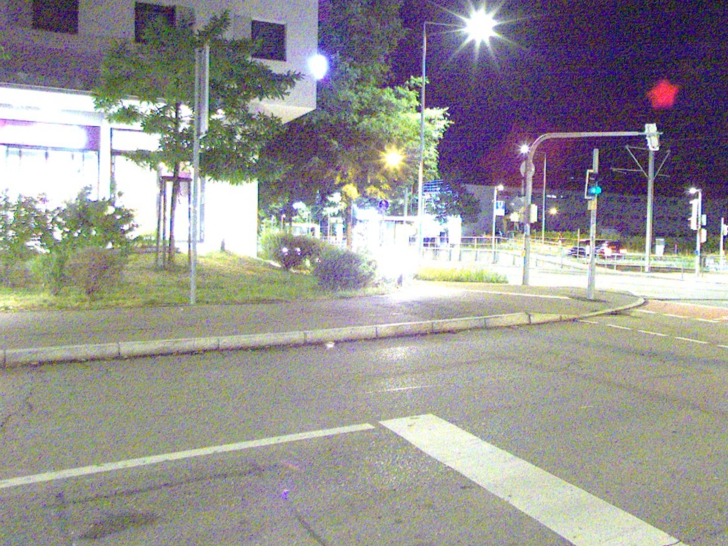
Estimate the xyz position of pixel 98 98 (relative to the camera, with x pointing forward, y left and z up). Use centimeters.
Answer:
(1443, 601, 382)

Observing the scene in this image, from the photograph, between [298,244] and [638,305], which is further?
[298,244]

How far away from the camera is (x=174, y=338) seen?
731 cm

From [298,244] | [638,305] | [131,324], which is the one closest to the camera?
[131,324]

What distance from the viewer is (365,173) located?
99.9 feet

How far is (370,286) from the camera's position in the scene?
40.3 ft

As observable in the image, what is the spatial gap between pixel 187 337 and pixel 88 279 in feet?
9.80

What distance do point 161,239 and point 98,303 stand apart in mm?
8125

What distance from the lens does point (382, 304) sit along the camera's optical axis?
33.8ft

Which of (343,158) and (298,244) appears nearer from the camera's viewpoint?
(298,244)

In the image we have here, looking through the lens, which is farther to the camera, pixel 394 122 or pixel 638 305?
pixel 394 122

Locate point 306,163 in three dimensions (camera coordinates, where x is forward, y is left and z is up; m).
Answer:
(32.12, 2.90, 5.37)

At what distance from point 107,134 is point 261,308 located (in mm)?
13180

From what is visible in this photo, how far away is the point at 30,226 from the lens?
35.4ft

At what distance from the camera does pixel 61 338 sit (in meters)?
6.93

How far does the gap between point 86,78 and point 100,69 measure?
3587 mm

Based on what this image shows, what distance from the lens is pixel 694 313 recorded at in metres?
11.9

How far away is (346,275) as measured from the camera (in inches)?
487

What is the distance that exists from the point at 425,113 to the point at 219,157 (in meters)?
20.5

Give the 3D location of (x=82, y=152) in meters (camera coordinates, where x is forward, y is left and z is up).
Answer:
(19.64, 8.63, 3.58)

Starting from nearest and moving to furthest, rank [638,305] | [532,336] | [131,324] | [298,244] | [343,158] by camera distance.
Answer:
[131,324] → [532,336] → [638,305] → [298,244] → [343,158]

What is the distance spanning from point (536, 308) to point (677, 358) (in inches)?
142

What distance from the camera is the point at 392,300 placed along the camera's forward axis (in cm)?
1047
